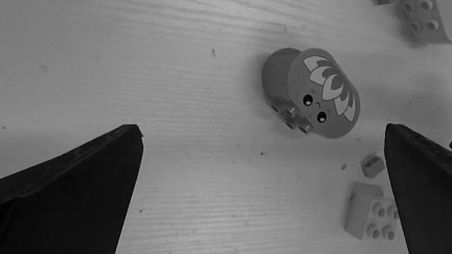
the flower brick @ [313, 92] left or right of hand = right
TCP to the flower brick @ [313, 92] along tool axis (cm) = 7.1
